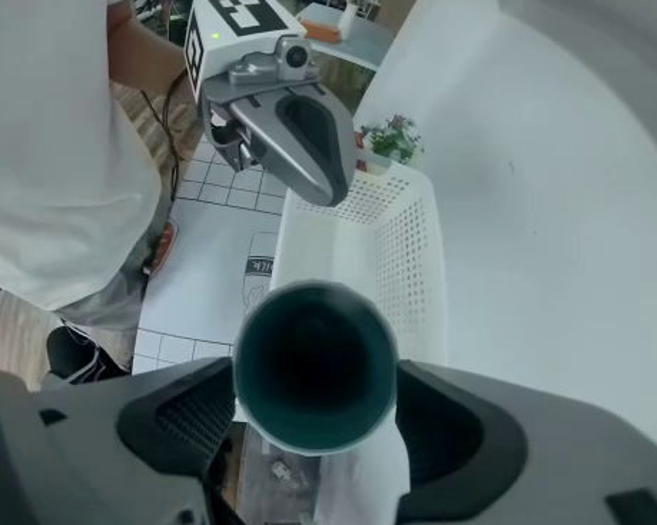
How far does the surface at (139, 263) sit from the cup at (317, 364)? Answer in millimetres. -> My estimate is 445 mm.
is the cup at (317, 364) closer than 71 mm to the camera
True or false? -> false
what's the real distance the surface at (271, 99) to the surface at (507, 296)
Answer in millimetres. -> 526 mm or so.
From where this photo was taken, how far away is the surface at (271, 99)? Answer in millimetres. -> 129 mm from the camera.
